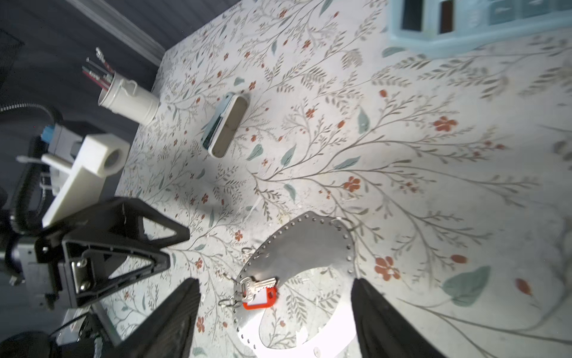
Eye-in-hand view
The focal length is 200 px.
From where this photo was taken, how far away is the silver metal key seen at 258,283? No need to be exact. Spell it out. Twenty-four centimetres
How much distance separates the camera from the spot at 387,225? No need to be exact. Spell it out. Eighteen centimetres
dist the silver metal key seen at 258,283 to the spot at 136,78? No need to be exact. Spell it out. Seventy-nine centimetres
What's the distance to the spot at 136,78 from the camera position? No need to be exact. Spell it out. Seventy centimetres
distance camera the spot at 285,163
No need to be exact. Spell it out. Twenty-six centimetres
